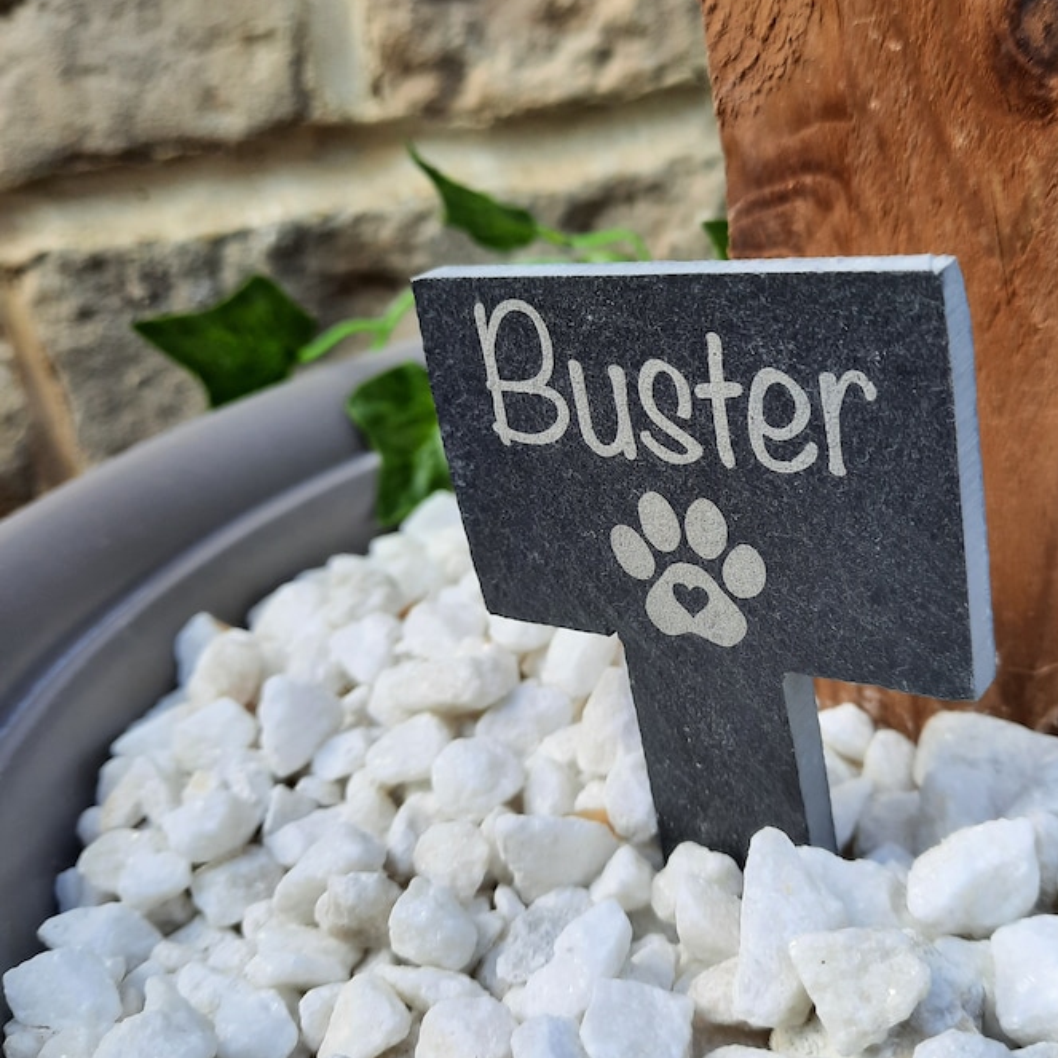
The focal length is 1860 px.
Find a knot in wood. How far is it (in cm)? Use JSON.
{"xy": [1041, 26], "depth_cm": 34.1}
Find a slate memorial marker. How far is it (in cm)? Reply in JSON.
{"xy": [726, 497], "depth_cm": 33.4}
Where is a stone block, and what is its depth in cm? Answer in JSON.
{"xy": [198, 280], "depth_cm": 58.1}
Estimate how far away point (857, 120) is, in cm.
36.2
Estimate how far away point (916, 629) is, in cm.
32.6
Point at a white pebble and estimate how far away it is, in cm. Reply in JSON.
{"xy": [1047, 975], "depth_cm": 33.1}
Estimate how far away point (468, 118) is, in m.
0.58
